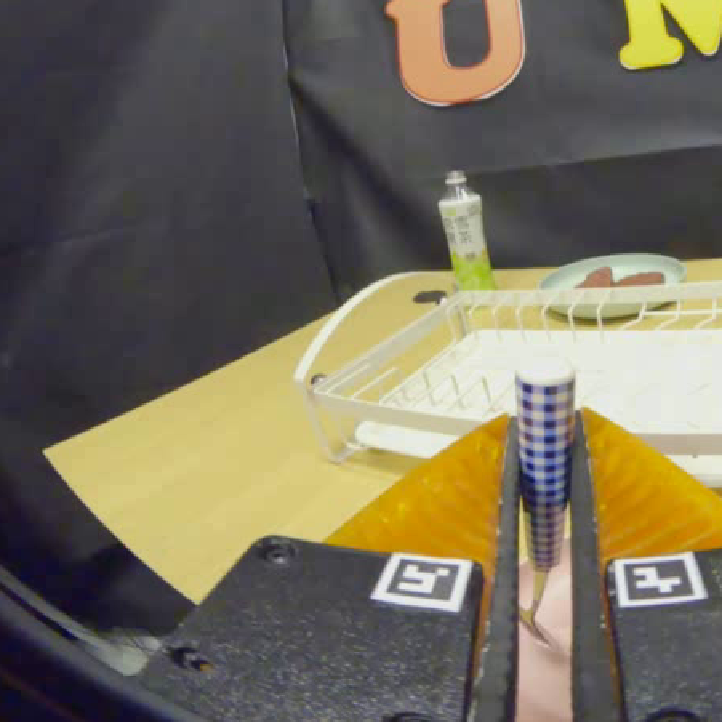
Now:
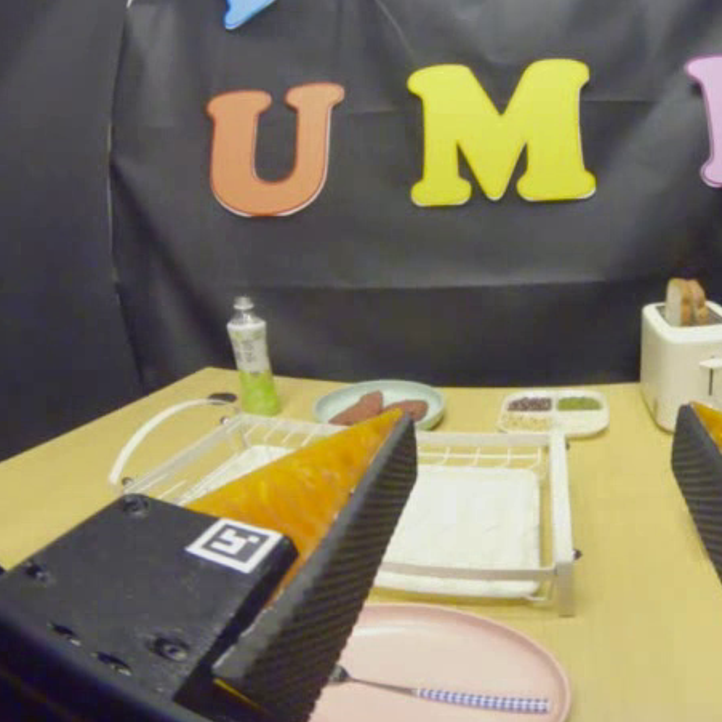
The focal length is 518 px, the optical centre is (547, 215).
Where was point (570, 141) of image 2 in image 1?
out of view
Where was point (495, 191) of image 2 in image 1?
[709, 46]
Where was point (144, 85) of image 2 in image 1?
[308, 2]
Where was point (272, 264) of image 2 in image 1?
[477, 149]
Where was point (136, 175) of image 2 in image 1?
[319, 87]
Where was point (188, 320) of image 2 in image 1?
[388, 223]
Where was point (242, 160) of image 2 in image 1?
[432, 52]
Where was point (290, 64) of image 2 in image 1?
out of view
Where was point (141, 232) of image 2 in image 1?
[327, 142]
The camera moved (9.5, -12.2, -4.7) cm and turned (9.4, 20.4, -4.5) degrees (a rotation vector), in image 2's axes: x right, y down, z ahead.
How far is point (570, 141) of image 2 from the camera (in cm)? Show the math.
In image 1: out of view, so can't triangulate
Depth by eye ≈ 96.8 cm
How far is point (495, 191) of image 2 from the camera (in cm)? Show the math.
In image 1: (709, 46)
Lens distortion: too large to triangulate
Depth by eye ≈ 95.5 cm
